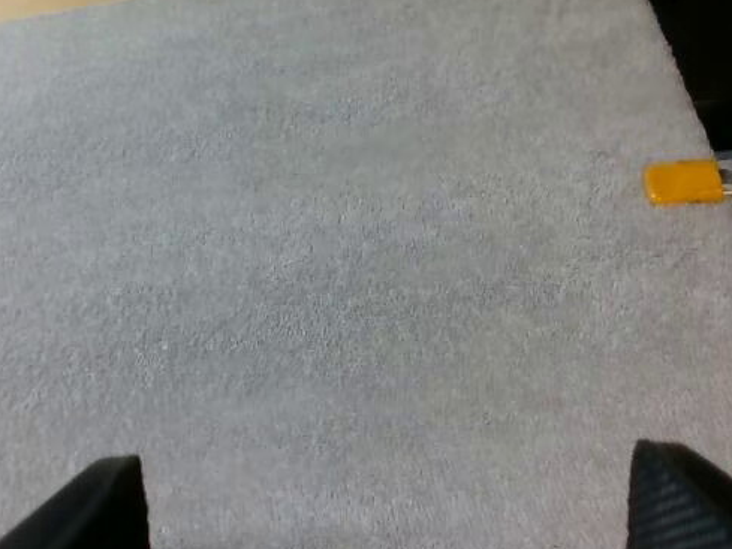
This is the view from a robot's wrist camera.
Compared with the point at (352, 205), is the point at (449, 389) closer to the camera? yes
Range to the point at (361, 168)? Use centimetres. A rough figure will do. It's roughly 52cm from the lens.
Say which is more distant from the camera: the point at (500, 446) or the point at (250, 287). The point at (250, 287) is more distant.
